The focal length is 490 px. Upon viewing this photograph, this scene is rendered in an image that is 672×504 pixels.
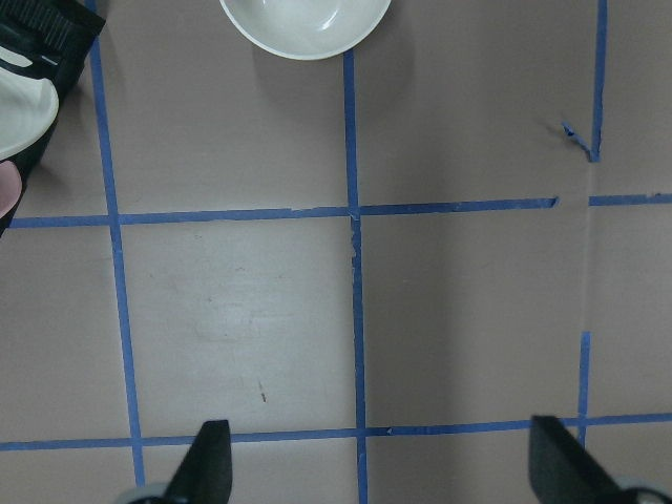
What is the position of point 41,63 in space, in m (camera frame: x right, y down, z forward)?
(-0.262, -0.168, 0.427)

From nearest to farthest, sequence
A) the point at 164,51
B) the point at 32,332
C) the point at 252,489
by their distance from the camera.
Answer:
1. the point at 164,51
2. the point at 32,332
3. the point at 252,489

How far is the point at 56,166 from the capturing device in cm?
47.7

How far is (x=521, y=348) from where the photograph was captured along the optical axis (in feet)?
1.690

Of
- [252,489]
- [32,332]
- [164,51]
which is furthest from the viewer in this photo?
[252,489]

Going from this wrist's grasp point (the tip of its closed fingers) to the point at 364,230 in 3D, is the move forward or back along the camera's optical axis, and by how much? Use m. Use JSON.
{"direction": "forward", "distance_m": 0.333}

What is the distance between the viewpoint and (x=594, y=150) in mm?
485

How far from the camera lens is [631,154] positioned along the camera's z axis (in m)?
0.486

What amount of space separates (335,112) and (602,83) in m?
0.263

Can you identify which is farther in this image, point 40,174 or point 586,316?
point 586,316

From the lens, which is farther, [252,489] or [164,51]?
[252,489]

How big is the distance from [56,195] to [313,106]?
0.883ft

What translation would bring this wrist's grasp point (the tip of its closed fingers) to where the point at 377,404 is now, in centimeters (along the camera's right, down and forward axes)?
(2.9, 10.5, 36.3)

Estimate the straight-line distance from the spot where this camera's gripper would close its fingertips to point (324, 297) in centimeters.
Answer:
34.5

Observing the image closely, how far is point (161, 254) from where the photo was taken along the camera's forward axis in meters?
0.493

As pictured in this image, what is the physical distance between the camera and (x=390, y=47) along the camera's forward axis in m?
0.466

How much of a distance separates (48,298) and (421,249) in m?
0.384

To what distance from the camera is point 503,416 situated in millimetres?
528

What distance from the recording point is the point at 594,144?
484 mm

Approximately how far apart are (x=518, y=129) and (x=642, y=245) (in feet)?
0.583

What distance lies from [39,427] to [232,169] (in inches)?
13.64

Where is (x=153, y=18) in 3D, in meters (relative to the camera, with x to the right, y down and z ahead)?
(-0.174, -0.222, 0.458)

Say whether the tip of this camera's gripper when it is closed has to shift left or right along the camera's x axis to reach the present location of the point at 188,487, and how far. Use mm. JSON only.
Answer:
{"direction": "left", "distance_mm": 47}

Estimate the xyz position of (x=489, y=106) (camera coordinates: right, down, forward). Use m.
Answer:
(0.148, -0.144, 0.477)

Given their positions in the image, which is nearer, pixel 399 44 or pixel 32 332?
pixel 399 44

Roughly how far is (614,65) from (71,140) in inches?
21.01

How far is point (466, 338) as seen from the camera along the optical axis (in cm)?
51.3
